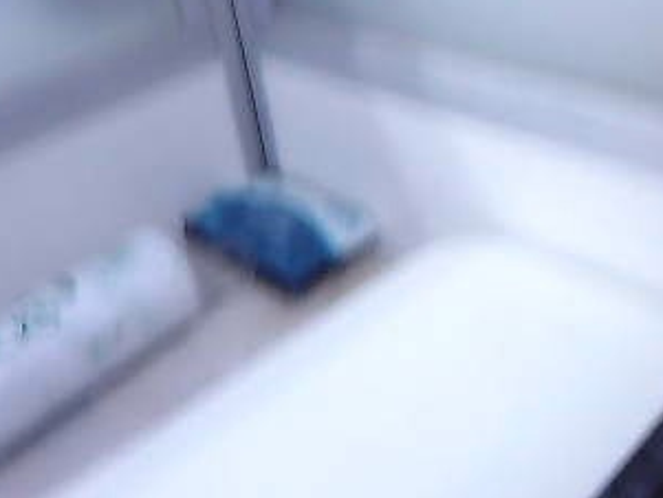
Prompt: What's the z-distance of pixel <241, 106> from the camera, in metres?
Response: Its depth is about 0.79 m.

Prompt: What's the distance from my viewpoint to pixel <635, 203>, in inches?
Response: About 21 in from the camera.

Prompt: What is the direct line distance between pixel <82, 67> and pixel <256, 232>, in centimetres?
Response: 17 cm

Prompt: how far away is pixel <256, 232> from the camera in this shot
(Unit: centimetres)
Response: It's roughly 74 cm from the lens.

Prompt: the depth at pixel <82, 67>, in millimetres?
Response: Looks like 700 mm.

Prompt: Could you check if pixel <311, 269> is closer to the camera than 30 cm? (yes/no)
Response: No.

